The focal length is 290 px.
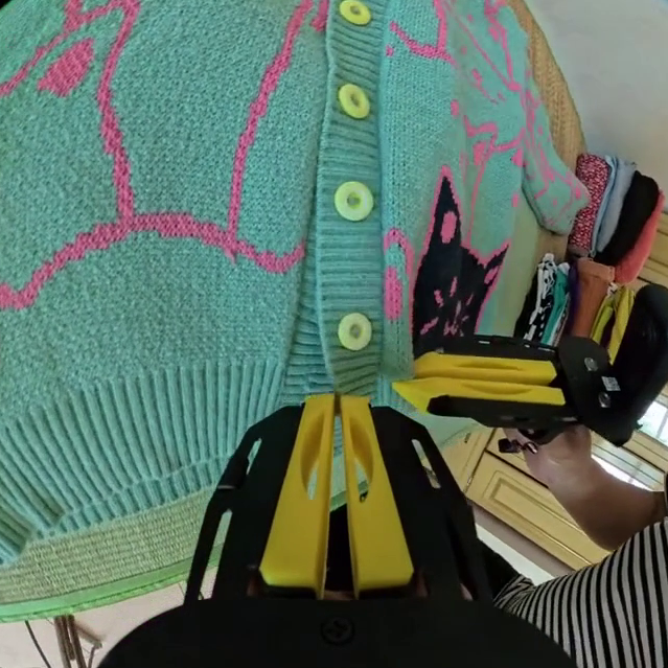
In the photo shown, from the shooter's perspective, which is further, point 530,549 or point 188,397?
point 530,549

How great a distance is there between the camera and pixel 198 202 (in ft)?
0.36

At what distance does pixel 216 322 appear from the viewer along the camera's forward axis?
5.15 inches

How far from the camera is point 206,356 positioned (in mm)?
132

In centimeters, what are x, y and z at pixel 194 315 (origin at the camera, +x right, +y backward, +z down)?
(-6.1, -12.3, -1.0)

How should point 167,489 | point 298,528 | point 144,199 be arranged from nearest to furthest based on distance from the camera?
1. point 298,528
2. point 144,199
3. point 167,489

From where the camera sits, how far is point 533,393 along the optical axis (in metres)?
0.15

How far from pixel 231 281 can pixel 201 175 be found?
48 mm

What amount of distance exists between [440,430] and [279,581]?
1.193ft

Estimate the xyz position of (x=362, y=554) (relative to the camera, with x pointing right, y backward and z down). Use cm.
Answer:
(0.7, -5.6, 5.1)

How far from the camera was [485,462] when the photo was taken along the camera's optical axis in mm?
1337

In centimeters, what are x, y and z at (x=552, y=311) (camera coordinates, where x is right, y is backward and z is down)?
(43.2, -50.2, -7.0)

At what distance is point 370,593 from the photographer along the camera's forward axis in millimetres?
48

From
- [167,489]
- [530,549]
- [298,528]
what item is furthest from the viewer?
[530,549]

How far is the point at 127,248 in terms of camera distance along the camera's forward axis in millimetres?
97

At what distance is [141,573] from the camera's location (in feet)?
0.41

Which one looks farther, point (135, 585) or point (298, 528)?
point (135, 585)

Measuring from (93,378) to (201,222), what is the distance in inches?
3.06

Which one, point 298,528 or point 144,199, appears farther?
point 144,199

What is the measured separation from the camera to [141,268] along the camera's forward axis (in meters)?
0.10

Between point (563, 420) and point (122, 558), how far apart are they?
288 mm

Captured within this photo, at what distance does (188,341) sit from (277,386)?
5.6 centimetres

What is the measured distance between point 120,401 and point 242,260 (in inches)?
3.23
